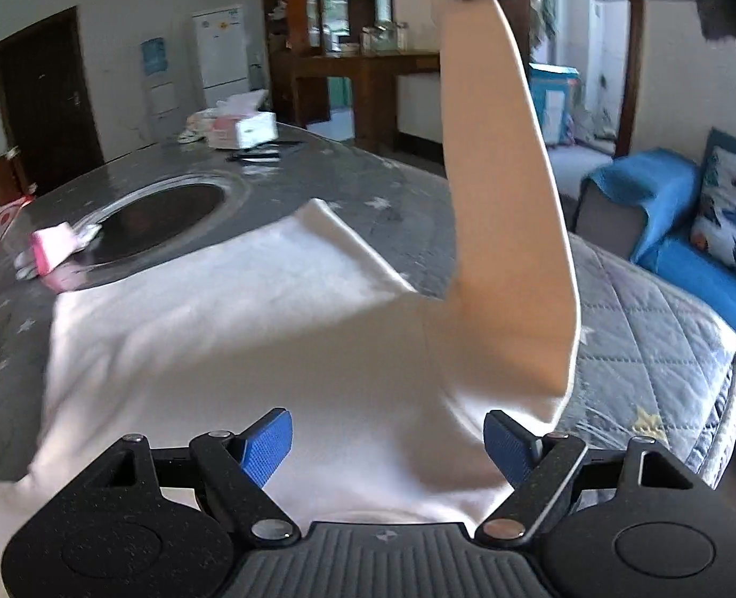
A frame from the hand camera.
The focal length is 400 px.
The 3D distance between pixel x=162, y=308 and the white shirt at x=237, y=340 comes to 3 inches.
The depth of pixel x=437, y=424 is 7 inches.
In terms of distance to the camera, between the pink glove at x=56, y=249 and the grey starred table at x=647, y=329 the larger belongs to the pink glove.
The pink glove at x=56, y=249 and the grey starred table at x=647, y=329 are 24 inches apart.
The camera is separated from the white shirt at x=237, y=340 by 10 inches.
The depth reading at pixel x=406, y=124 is 103 inches.
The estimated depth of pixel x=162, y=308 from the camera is 11 inches.
